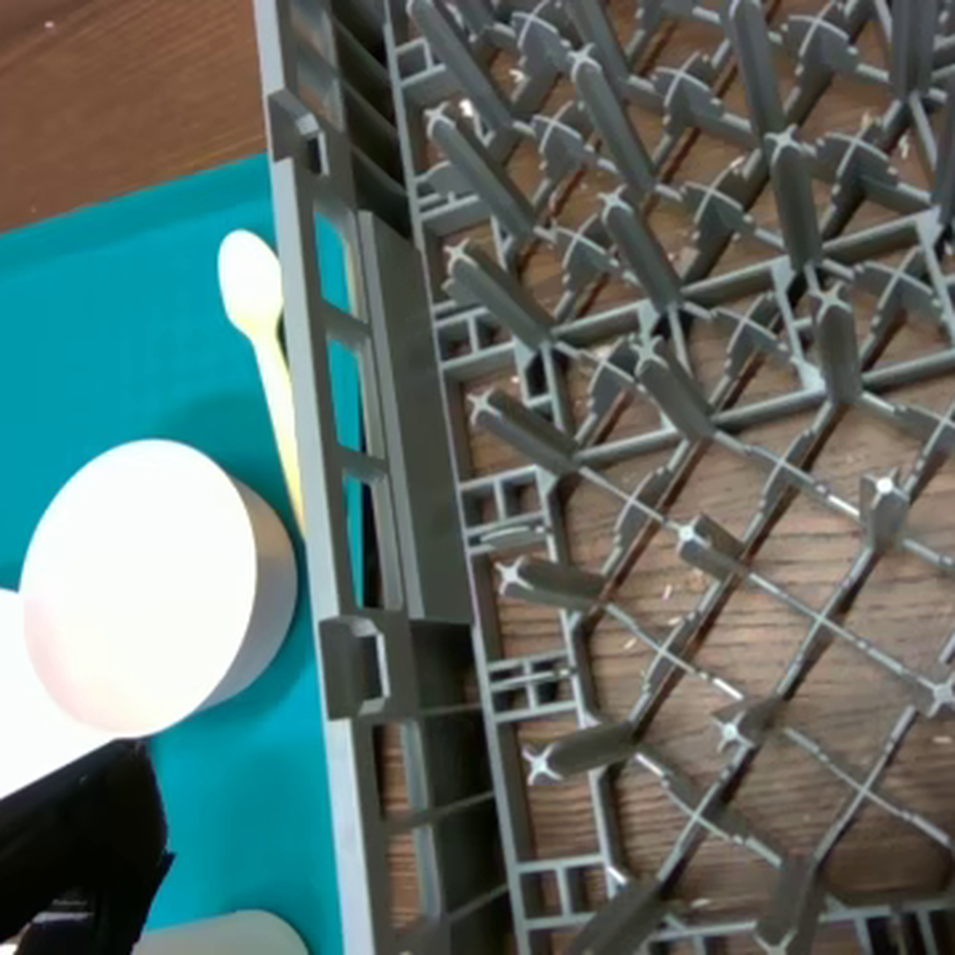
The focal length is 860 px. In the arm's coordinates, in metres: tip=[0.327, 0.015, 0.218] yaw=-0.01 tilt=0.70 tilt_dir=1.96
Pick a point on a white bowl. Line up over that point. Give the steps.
White bowl: at (160, 571)
Where the gripper would land: (750, 704)
Gap right in the picture ≈ -0.265 m
Gap up in the picture ≈ 0.048 m
Picture right, in the arm's axes = (cos(yaw), sin(yaw)) = (cos(-0.01), sin(-0.01)) = (1.000, -0.010)
Picture up, in the arm's axes = (-sin(yaw), cos(yaw)) = (0.010, 1.000)
Move = gap right · picture right + gap up · picture up = -0.265 · (1.000, -0.010) + 0.048 · (0.010, 1.000) = (-0.265, 0.051) m
Goal = tip + move = (0.327, 0.015) + (-0.265, 0.051) = (0.062, 0.066) m
Length of the move = √((-0.265)² + 0.051²) = 0.270 m
Lined up already (within 0.02 m)? 0.270 ≥ 0.02, so no
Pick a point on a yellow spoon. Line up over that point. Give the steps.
Yellow spoon: at (248, 266)
Where the gripper would land: (750, 704)
Gap right in the picture ≈ -0.229 m
Gap up in the picture ≈ 0.190 m
Picture right, in the arm's axes = (cos(yaw), sin(yaw)) = (cos(-0.01), sin(-0.01)) = (1.000, -0.010)
Picture up, in the arm's axes = (-sin(yaw), cos(yaw)) = (0.010, 1.000)
Move = gap right · picture right + gap up · picture up = -0.229 · (1.000, -0.010) + 0.190 · (0.010, 1.000) = (-0.227, 0.192) m
Goal = tip + move = (0.327, 0.015) + (-0.227, 0.192) = (0.100, 0.207) m
Length of the move = √((-0.227)² + 0.192²) = 0.297 m
Lined up already (within 0.02 m)? 0.297 ≥ 0.02, so no
